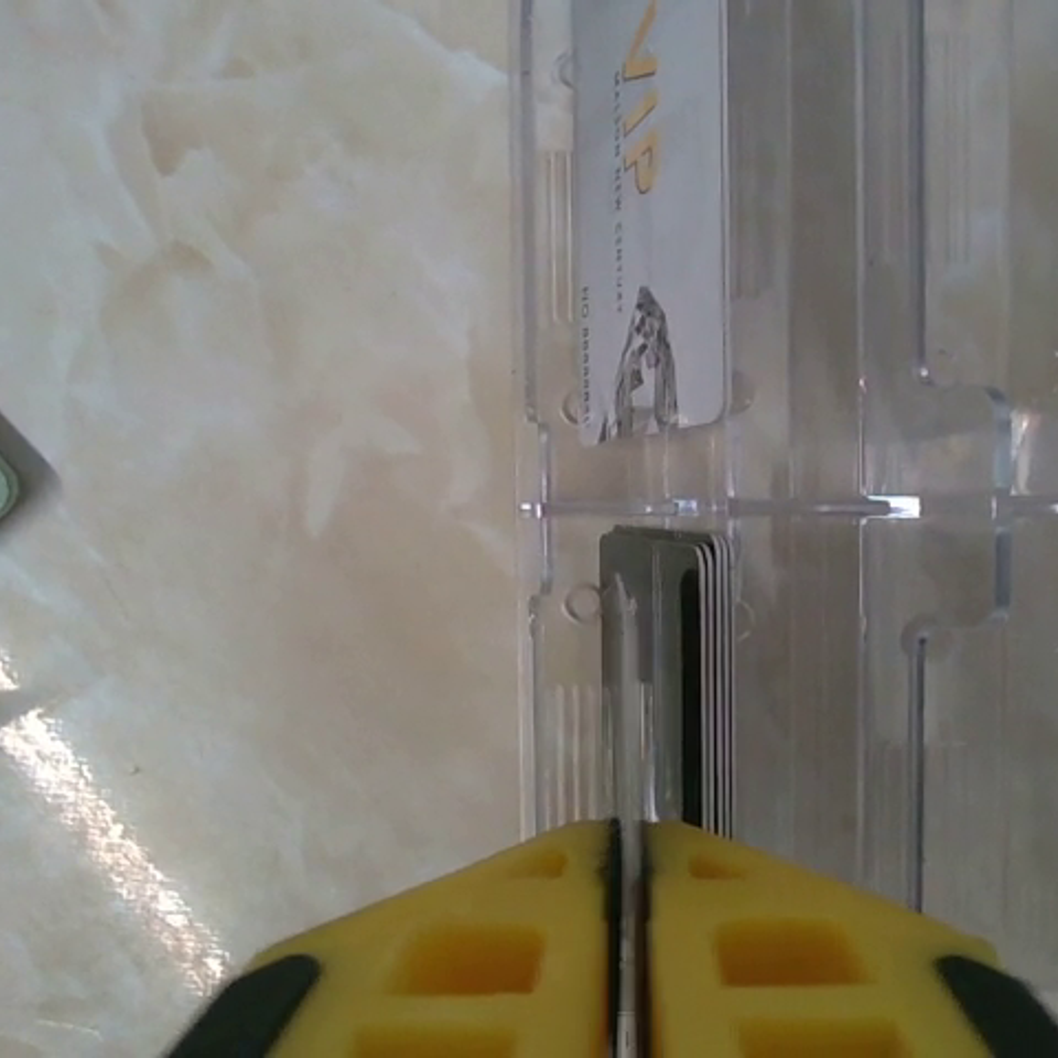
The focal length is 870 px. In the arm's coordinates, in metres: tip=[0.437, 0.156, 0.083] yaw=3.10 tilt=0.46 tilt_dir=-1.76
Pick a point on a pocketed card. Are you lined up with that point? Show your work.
Pocketed card: pixel (662, 578)
Where the gripper would land: (602, 731)
Offset right in the picture ≈ 0.006 m
Offset up in the picture ≈ 0.029 m
Picture right, in the arm's axes = (cos(yaw), sin(yaw)) = (cos(3.10), sin(3.10)) = (-0.999, 0.042)
Picture up, in the arm's axes = (-sin(yaw), cos(yaw)) = (-0.042, -0.999)
Move = offset right * picture right + offset up * picture up = 0.006 * (-0.999, 0.042) + 0.029 * (-0.042, -0.999) = (-0.007, -0.029) m
Goal = tip + move = (0.437, 0.156) + (-0.007, -0.029) = (0.430, 0.127) m
Distance to move = sqrt((-0.007)^2 + (-0.029)^2) = 0.030 m
Lined up (within 0.02 m)? 0.030 >= 0.02, so no
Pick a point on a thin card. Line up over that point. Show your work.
Thin card: pixel (649, 56)
Where the gripper would land: (602, 731)
Offset right in the picture ≈ 0.006 m
Offset up in the picture ≈ 0.105 m
Picture right, in the arm's axes = (cos(yaw), sin(yaw)) = (cos(3.10), sin(3.10)) = (-0.999, 0.042)
Picture up, in the arm's axes = (-sin(yaw), cos(yaw)) = (-0.042, -0.999)
Move = offset right * picture right + offset up * picture up = 0.006 * (-0.999, 0.042) + 0.105 * (-0.042, -0.999) = (-0.010, -0.105) m
Goal = tip + move = (0.437, 0.156) + (-0.010, -0.105) = (0.427, 0.051) m
Distance to move = sqrt((-0.010)^2 + (-0.105)^2) = 0.105 m
Lined up before moving (within 0.02 m)? 0.105 >= 0.02, so no
